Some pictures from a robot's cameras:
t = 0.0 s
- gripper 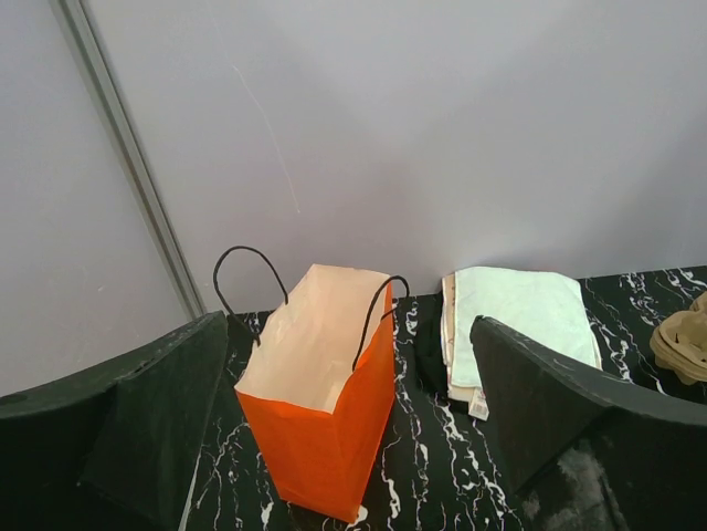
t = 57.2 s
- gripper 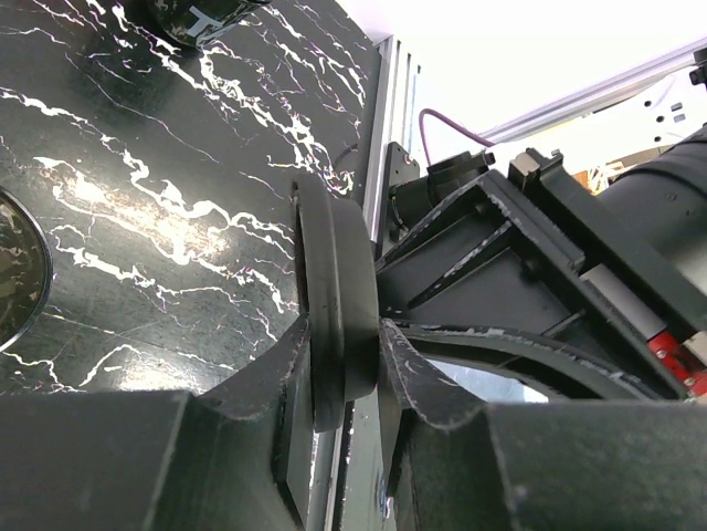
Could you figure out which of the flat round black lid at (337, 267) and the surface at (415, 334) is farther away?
The surface at (415, 334).
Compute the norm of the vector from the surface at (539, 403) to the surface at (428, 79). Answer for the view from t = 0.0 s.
About 616 millimeters.
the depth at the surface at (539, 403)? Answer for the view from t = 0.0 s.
About 98 millimeters.
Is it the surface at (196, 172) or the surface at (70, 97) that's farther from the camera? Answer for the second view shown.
The surface at (196, 172).
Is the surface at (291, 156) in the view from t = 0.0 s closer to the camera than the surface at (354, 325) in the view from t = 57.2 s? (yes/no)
No.
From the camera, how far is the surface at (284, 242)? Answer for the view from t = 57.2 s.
About 431 millimeters.
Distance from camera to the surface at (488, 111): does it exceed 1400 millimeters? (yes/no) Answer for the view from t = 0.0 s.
No.
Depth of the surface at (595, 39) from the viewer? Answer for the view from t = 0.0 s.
About 613 millimeters.
